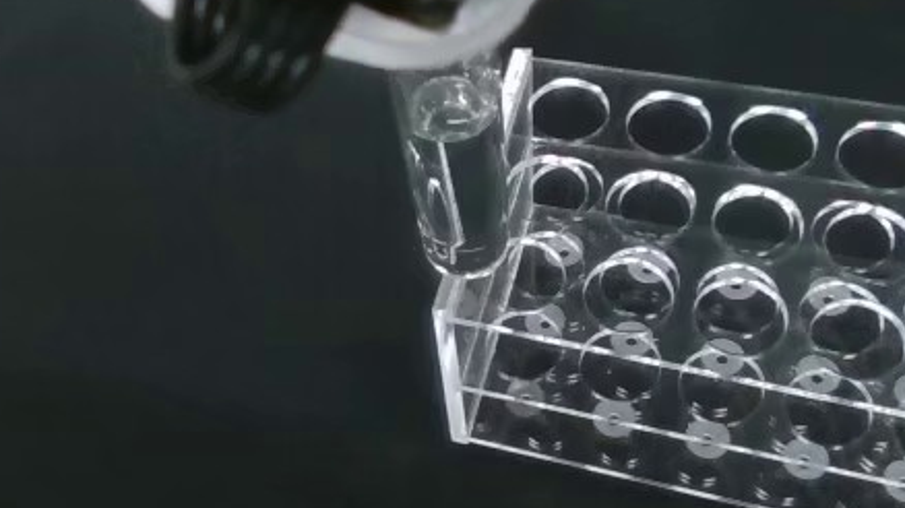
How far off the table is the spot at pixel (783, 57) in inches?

0 inches

